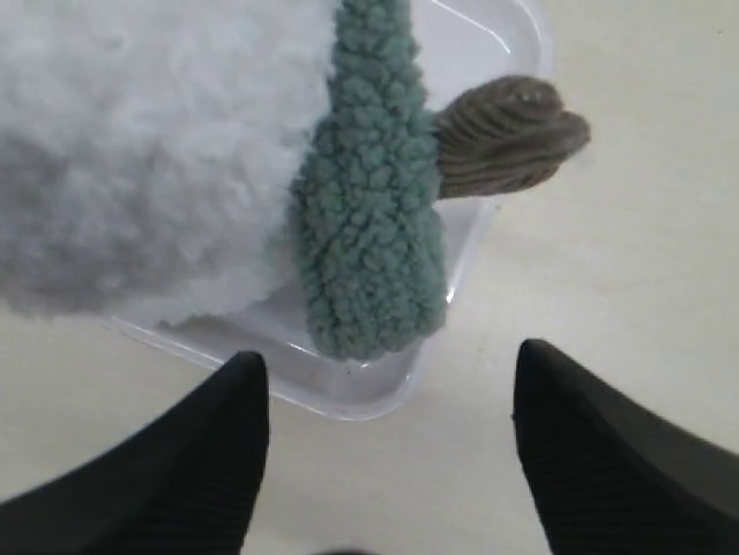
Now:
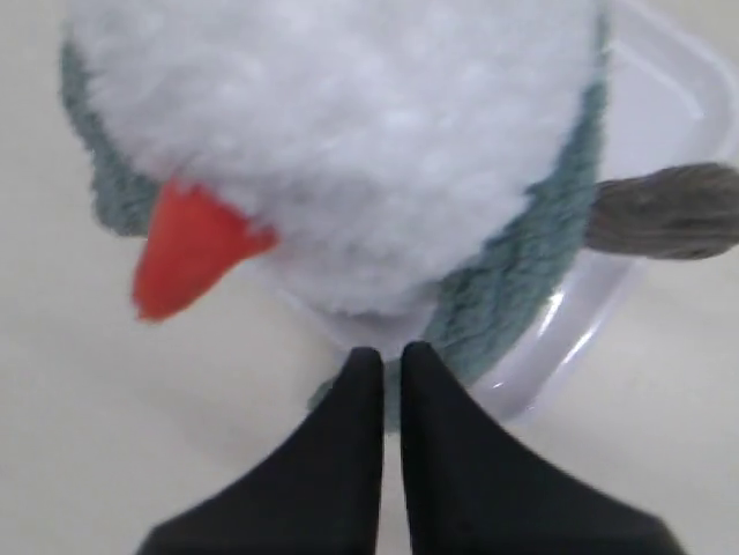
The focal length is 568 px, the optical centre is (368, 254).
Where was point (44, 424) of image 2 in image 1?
out of view
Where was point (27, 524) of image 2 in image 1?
out of view
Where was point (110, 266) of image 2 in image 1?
out of view
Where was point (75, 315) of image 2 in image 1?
out of view
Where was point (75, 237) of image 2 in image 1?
out of view
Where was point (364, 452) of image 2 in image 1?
on the gripper
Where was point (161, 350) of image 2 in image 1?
out of view
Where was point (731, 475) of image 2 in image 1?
hidden
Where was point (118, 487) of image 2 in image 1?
out of view
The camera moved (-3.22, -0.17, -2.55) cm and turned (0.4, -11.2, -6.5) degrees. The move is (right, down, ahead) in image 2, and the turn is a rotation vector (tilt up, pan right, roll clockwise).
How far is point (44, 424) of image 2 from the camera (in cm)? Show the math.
Match in image 1: out of view, so can't triangulate
Depth by eye ≈ 27.3 cm
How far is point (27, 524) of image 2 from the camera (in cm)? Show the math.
Match in image 1: out of view, so can't triangulate
Depth by eye ≈ 27.1 cm
